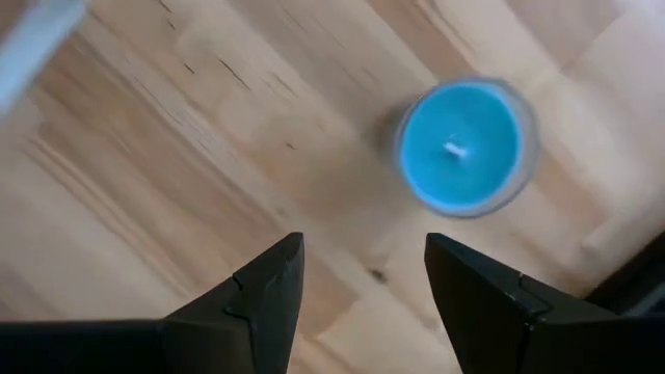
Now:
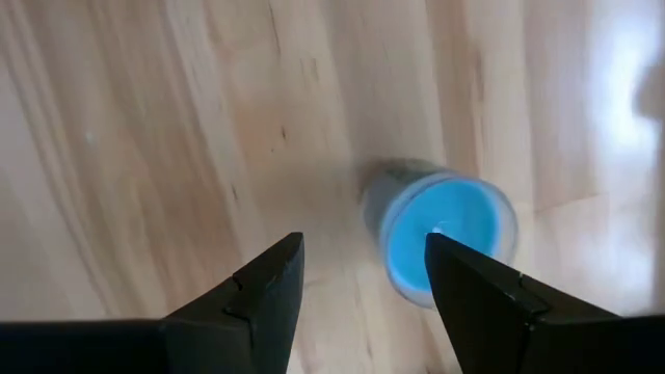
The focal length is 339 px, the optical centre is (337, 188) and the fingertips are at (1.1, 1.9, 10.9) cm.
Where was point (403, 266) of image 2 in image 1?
[435, 191]
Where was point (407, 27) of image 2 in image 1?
out of view
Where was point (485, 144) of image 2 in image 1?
[467, 44]
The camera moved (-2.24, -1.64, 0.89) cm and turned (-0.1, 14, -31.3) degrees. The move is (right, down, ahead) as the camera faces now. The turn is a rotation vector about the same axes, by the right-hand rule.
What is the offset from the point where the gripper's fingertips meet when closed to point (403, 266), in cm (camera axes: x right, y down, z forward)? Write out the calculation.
Match in image 1: (435, 191)
Lens distortion: small
With the camera's turn undone = (435, 191) rotated by (0.1, -14, 31.3) degrees = (339, 217)
Shift in x = 339 - 403 = -64 px
Pixels from centre = 339 - 337 = 2 px
Depth = (focal length * move right - pixels from centre * move ahead) / shift = (339 * (-2.24) - 2 * 0.89) / (-64) = (-759.36 - 1.78) / (-64) = -761.14 / (-64) = 11.9 cm
Right of the camera = (x - centre x) * depth / focal length = (403 - 337) * 11.9 / 339 = 2.3 cm
Down from the camera = (y - centre y) * depth / focal length = (266 - 188) * 11.9 / 339 = 2.7 cm
Offset = (right, down, depth) - fingertips = (2.3, 2.7, 11.9) - (1.1, 1.9, 10.9) = (1.2, 0.8, 1.0) cm
Between the fingers? maybe
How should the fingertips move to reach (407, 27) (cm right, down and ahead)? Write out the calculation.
Match in image 1: out of view, so can't triangulate
Estimated depth ~ 14.3 cm
Right of the camera = (x - centre x) * depth / focal length = (407 - 337) * 14.3 / 339 = 3.0 cm
Down from the camera = (y - centre y) * depth / focal length = (27 - 188) * 14.3 / 339 = -6.8 cm
Offset = (right, down, depth) - fingertips = (3.0, -6.8, 14.3) - (1.1, 1.9, 10.9) = (1.9, -8.7, 3.4) cm
Between the fingers? no
